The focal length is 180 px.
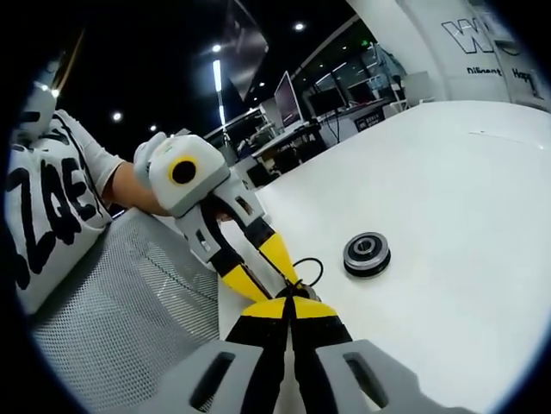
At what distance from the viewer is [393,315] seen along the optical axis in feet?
0.311

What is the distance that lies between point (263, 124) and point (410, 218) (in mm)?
4163

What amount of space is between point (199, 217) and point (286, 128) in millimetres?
837

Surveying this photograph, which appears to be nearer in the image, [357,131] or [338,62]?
[357,131]

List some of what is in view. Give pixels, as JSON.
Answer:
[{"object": "thin black rubber ring", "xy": [308, 266]}]

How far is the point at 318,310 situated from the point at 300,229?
0.575 ft

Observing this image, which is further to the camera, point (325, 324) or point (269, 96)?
point (269, 96)

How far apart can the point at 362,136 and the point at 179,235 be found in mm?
617

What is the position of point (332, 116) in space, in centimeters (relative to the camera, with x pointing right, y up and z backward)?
(66.0, 125.4, -209.0)

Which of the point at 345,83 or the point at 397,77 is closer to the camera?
the point at 397,77

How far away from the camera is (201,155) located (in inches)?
5.72

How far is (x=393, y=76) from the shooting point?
138.1 cm

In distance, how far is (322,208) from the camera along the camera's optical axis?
28.0cm

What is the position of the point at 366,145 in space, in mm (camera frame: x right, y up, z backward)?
(235, 186, -448)

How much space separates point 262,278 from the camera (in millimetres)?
210

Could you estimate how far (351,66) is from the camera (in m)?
2.560

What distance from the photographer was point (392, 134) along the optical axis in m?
0.427

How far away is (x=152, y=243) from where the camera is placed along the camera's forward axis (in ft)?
0.741
